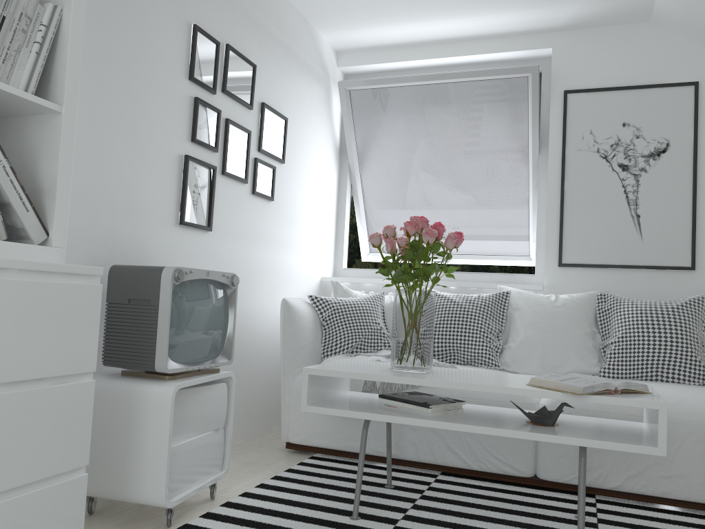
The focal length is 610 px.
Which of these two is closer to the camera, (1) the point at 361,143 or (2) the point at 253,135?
(2) the point at 253,135

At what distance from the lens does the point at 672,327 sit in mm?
2922

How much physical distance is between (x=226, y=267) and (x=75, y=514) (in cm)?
157

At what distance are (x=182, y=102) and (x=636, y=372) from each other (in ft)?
7.96

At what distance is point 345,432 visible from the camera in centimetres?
291

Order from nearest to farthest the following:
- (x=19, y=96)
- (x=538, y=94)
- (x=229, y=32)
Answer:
(x=19, y=96) < (x=229, y=32) < (x=538, y=94)

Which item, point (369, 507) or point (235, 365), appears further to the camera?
point (235, 365)

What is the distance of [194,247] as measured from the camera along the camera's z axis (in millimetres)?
2745

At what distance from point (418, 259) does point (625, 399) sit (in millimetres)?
827

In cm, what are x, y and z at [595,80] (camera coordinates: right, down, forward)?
(145, -110, 366)

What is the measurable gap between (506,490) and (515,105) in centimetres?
234

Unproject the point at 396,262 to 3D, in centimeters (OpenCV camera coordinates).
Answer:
(16, -1, 229)

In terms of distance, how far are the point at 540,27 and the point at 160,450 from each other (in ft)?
10.6

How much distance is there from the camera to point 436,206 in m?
4.29

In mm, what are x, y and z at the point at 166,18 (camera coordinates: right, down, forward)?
(-768, -1015, 2517)

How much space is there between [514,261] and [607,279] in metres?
0.78

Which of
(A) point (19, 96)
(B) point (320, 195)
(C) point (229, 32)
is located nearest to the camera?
(A) point (19, 96)

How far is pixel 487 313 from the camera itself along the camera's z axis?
330 centimetres

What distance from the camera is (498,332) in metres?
3.29

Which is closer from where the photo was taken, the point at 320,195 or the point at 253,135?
the point at 253,135

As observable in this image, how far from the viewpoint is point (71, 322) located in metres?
1.52

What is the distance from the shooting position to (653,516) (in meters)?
2.35

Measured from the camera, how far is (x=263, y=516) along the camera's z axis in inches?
83.9
